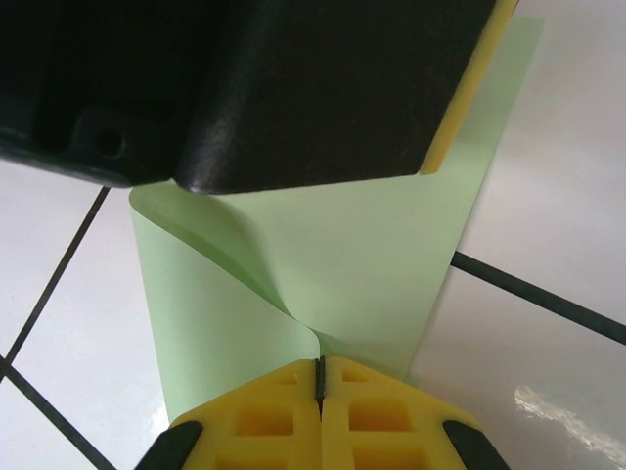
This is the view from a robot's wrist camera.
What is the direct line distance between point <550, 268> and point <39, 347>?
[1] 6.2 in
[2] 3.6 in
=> 1
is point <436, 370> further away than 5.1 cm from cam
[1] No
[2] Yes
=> 2
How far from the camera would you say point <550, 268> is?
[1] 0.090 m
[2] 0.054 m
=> 1
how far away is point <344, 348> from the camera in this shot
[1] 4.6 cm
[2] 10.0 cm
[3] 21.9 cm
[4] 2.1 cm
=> 2
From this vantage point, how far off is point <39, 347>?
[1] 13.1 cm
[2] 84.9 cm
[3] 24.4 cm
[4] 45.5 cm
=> 1
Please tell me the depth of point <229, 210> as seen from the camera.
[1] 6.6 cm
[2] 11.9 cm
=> 2
